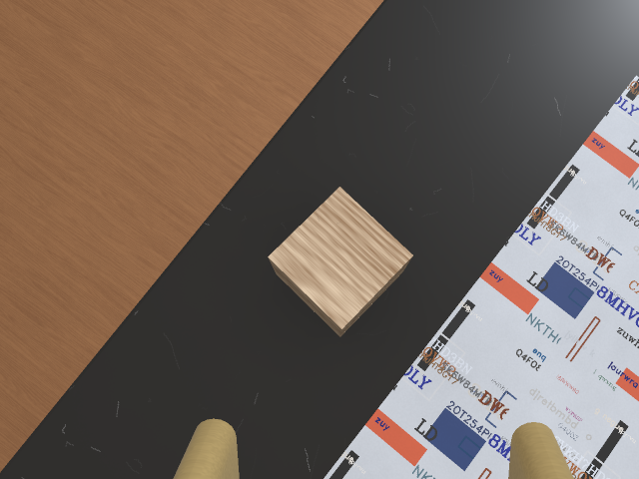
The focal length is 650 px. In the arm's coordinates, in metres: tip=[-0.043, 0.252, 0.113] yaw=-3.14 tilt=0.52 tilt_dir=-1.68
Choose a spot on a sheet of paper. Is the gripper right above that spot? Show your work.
Sheet of paper: pixel (607, 321)
Spot straight below the gripper: (350, 423)
Error right in the picture ≈ 0.116 m
Error up in the picture ≈ 0.045 m
Picture right, in the arm's axes = (cos(yaw), sin(yaw)) = (cos(-3.14), sin(-3.14)) = (-1.000, -0.002)
Picture up, in the arm's axes = (-sin(yaw), cos(yaw)) = (0.002, -1.000)
Move = error right · picture right + error up · picture up = 0.116 · (-1.000, -0.002) + 0.045 · (0.002, -1.000) = (-0.116, -0.045) m
Goal = tip + move = (-0.043, 0.252) + (-0.116, -0.045) = (-0.159, 0.207) m
Distance to move = √((-0.116)² + (-0.045)²) = 0.124 m
Lined up (within 0.02 m)? 0.124 ≥ 0.02, so no
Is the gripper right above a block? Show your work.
Block: pixel (339, 260)
Spot straight below the gripper: (350, 423)
Error right in the picture ≈ -0.006 m
Error up in the picture ≈ 0.064 m
Picture right, in the arm's axes = (cos(yaw), sin(yaw)) = (cos(-3.14), sin(-3.14)) = (-1.000, -0.002)
Picture up, in the arm's axes = (-sin(yaw), cos(yaw)) = (0.002, -1.000)
Move = error right · picture right + error up · picture up = -0.006 · (-1.000, -0.002) + 0.064 · (0.002, -1.000) = (0.006, -0.064) m
Goal = tip + move = (-0.043, 0.252) + (0.006, -0.064) = (-0.037, 0.188) m
Distance to move = √(0.006² + (-0.064)²) = 0.064 m
Lined up (within 0.02 m)? 0.064 ≥ 0.02, so no
